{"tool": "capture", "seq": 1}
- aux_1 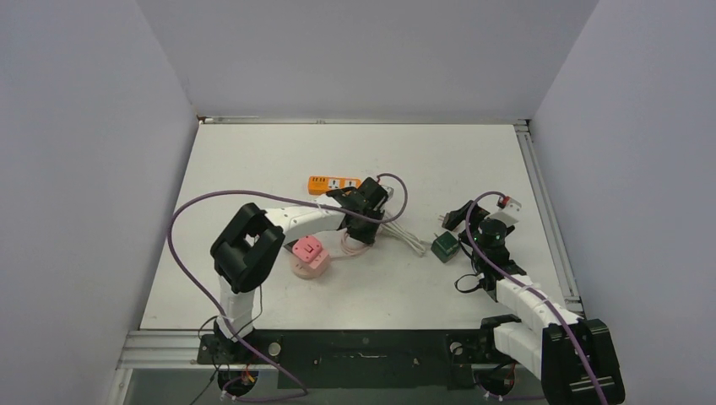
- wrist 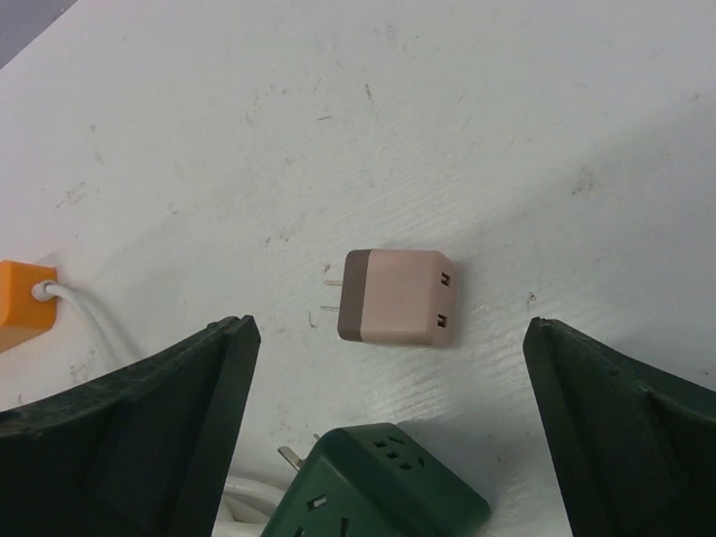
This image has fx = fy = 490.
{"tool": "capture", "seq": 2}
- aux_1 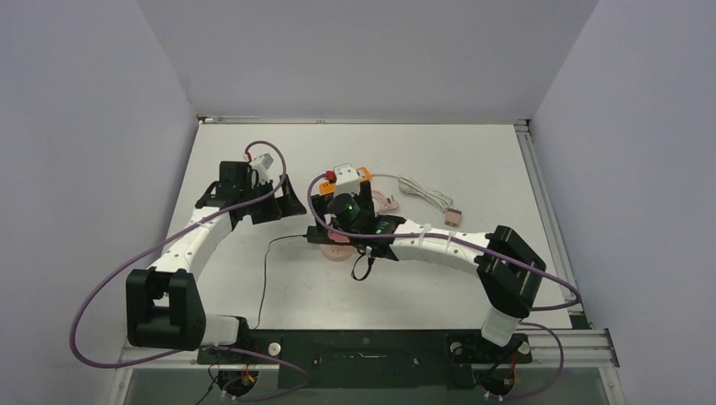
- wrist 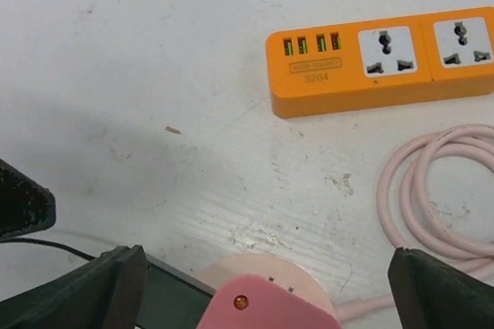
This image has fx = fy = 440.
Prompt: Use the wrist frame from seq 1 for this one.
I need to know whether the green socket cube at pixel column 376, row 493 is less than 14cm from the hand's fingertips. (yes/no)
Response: Yes

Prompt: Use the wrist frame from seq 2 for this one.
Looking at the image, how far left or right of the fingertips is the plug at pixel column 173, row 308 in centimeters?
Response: 4.5cm to the left

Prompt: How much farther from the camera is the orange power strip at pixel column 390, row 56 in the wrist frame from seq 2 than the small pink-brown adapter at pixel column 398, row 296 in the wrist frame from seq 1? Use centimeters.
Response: 7.5cm

